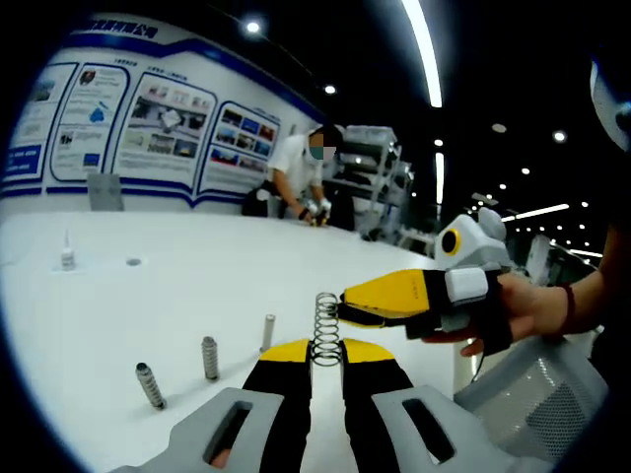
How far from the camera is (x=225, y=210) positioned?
2.341 metres

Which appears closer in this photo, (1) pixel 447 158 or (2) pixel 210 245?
(2) pixel 210 245

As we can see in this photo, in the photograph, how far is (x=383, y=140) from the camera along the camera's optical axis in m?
2.158

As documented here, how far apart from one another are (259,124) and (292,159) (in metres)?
1.349

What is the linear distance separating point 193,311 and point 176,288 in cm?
8.0

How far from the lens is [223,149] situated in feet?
6.599

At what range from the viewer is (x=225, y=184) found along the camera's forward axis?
2.217 meters

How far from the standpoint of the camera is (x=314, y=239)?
43.28 inches

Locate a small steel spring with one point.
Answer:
(326, 330)

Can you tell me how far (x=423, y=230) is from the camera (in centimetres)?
519.9

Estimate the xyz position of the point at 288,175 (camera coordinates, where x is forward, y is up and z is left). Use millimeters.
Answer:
(1474, 485, 237)

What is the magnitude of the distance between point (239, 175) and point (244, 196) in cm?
28.8

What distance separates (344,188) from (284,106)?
57.79 inches

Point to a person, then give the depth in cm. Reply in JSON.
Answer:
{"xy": [300, 178], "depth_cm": 153.9}

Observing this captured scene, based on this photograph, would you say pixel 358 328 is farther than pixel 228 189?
No

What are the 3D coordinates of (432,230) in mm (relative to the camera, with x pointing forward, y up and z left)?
(5136, 320, -3050)

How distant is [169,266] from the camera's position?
0.369m

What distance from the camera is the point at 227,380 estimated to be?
0.568 feet

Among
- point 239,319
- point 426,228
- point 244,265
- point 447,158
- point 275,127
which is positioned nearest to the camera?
point 239,319
